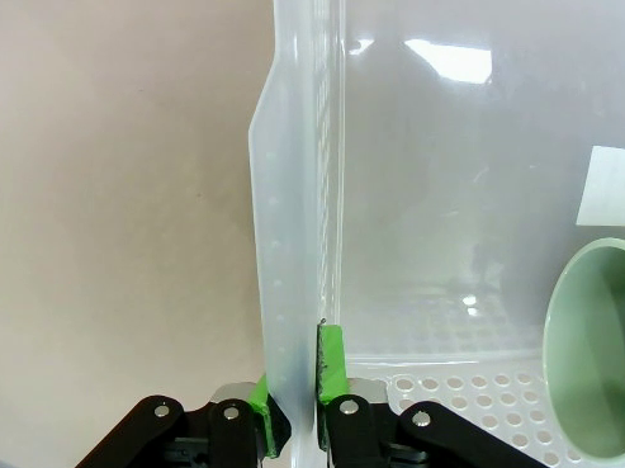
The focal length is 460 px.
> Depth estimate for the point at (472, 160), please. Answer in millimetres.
188 millimetres
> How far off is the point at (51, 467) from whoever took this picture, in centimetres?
35.0 centimetres
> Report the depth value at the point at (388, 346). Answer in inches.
8.9 inches
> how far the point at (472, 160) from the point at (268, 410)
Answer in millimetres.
135 millimetres
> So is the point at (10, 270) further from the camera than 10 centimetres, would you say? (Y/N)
Y
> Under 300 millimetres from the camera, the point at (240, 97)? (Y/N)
Y
